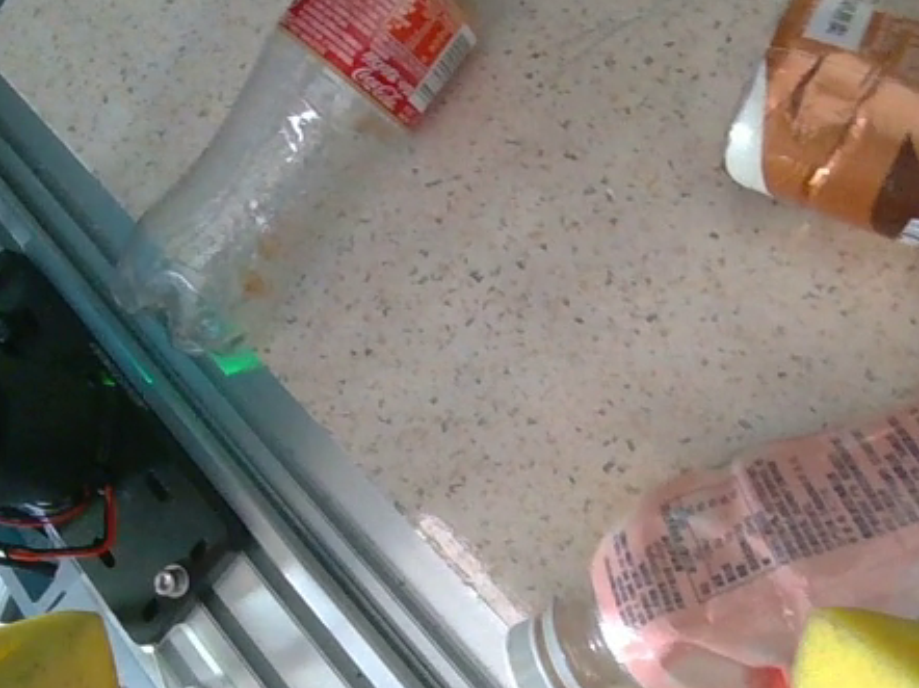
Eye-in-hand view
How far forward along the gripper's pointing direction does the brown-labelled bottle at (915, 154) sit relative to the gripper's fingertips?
14.1 cm
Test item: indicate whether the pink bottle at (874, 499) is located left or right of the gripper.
right
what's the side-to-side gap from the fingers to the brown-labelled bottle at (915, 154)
right: 12.1 cm
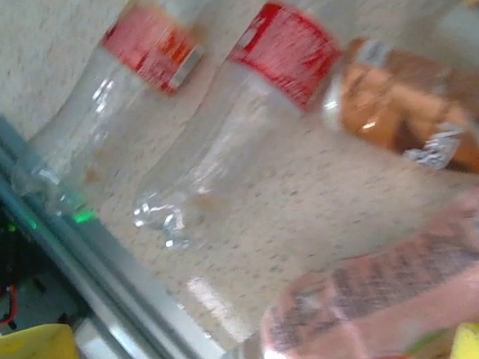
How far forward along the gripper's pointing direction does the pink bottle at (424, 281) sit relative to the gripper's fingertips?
10.5 cm
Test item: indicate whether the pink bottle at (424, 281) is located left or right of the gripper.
right
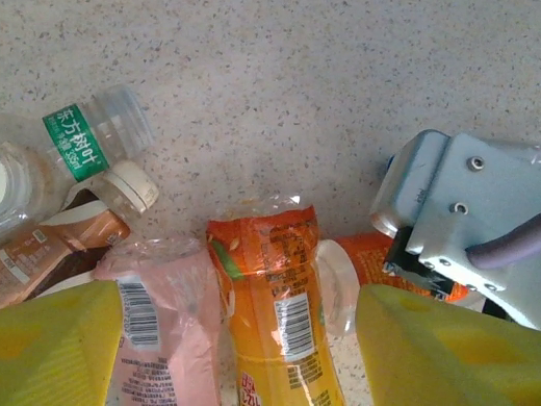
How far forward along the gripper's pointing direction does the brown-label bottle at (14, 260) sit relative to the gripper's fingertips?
7.9 cm
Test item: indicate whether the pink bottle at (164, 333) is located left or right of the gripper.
left
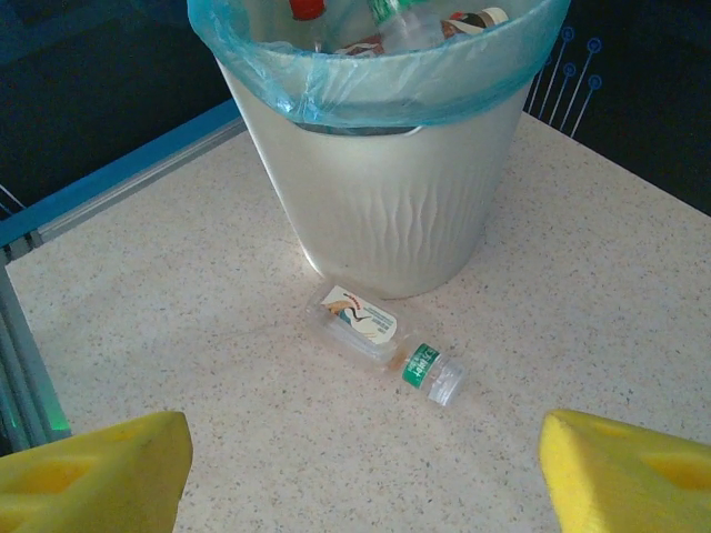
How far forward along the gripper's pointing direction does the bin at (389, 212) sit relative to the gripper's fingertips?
26.3 cm
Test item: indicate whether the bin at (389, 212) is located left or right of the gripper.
right
